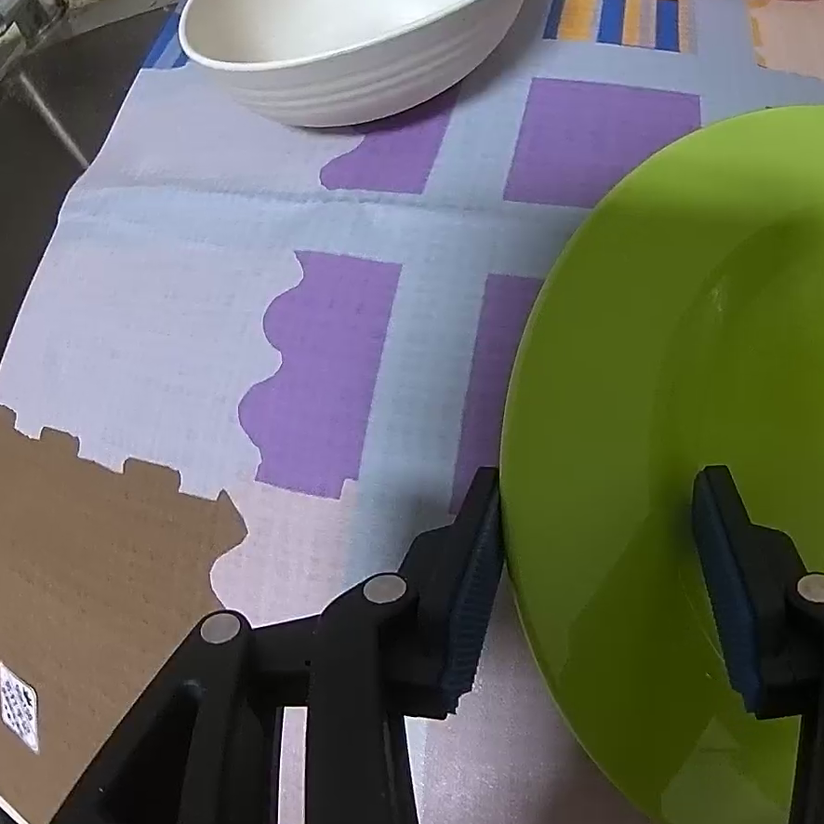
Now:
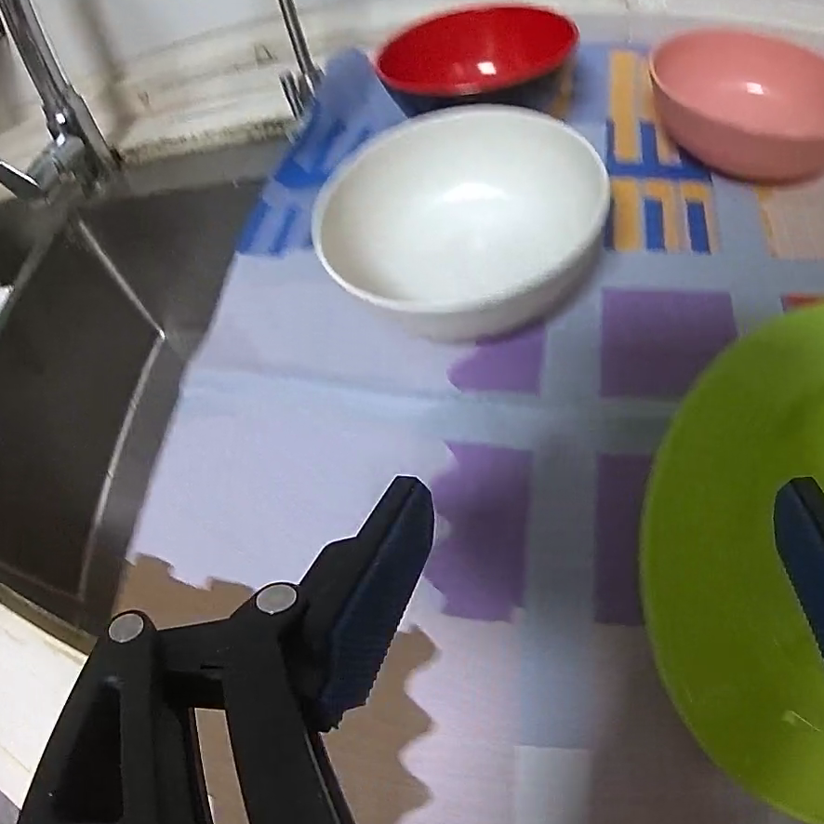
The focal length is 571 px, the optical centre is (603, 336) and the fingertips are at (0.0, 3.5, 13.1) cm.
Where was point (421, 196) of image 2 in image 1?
out of view
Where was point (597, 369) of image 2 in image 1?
[507, 167]
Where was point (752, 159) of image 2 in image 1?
out of view
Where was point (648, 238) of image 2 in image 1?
[602, 31]
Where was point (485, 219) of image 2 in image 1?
out of view
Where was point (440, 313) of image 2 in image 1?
[297, 73]
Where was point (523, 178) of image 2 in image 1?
out of view
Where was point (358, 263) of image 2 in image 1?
[230, 41]
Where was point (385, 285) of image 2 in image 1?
[252, 57]
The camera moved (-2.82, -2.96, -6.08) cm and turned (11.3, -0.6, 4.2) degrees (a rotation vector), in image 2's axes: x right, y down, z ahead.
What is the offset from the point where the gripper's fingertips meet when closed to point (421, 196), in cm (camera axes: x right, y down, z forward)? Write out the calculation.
Match in image 1: out of view, so can't triangulate
Estimated depth ≈ 26.5 cm
Right of the camera ≈ -8.9 cm
Down from the camera ≈ -6.9 cm
Offset = (right, down, depth) - fingertips = (-8.9, -6.9, 26.5) - (0.0, 3.5, 13.1) = (-8.9, -10.4, 13.4) cm
Between the fingers? no
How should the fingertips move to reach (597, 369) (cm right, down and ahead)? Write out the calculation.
Match in image 1: (507, 167)
Lens distortion: small
With the camera's turn undone = (507, 167) rotated by (-11.3, 0.6, -4.2) degrees = (509, 291)
Disparity in x = 509 - 597 = -88 px
Pixels from centre = 509 - 603 = -94 px
Depth = (focal length · move right - pixels from centre · move ahead) / disparity = (571 · (-2.82) - (-94) · (-6.08)) / (-88) = (-1610.22 - 571.52) / (-88) = -2181.74 / (-88) = 24.8 cm
Right of the camera = (x - centre x) · depth / focal length = (597 - 603) · 24.8 / 571 = -0.3 cm
Down from the camera = (y - centre y) · depth / focal length = (369 - 336) · 24.8 / 571 = 1.4 cm
Offset = (right, down, depth) - fingertips = (-0.3, 1.4, 24.8) - (0.0, 3.5, 13.1) = (-0.3, -2.1, 11.7) cm
Between the fingers? no
